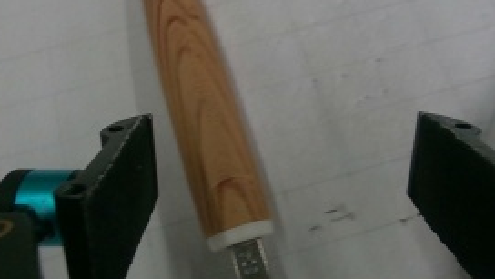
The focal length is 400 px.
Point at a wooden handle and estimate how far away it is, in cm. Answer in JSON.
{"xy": [224, 181], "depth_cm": 11.4}
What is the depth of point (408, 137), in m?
0.139
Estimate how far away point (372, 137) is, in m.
0.140
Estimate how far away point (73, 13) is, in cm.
16.1
